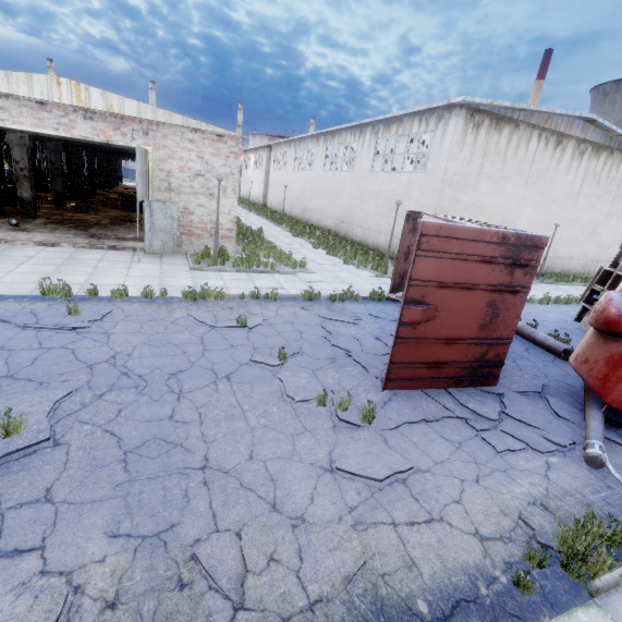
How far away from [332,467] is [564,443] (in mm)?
3965

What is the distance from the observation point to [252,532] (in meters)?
3.52

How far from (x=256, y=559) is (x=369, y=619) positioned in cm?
109

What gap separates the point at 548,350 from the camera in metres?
9.59

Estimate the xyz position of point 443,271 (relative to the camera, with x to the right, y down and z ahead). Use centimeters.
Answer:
(224, -67, 592)

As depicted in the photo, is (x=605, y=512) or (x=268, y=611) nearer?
(x=268, y=611)

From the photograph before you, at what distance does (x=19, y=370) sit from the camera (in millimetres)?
5566

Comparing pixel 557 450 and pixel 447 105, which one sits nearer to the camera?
pixel 557 450

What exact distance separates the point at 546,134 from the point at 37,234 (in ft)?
81.9

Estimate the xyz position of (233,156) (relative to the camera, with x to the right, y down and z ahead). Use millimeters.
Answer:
(-3256, -6516, 14506)

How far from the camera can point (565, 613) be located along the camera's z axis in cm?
331

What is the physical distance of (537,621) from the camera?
3.21 meters

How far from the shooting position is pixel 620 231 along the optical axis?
23794mm

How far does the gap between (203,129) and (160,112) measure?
1.57 m

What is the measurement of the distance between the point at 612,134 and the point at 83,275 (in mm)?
27571

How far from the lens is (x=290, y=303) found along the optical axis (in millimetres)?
10676

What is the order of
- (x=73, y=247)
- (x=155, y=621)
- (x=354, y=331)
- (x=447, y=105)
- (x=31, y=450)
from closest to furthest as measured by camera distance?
1. (x=155, y=621)
2. (x=31, y=450)
3. (x=354, y=331)
4. (x=73, y=247)
5. (x=447, y=105)

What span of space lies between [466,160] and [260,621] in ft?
63.7

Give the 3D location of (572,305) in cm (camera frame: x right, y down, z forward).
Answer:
(1173, -27, 1586)

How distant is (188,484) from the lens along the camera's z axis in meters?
4.03

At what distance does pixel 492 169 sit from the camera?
59.5 feet

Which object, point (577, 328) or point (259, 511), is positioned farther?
point (577, 328)

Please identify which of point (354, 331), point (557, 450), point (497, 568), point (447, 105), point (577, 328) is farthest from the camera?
point (447, 105)
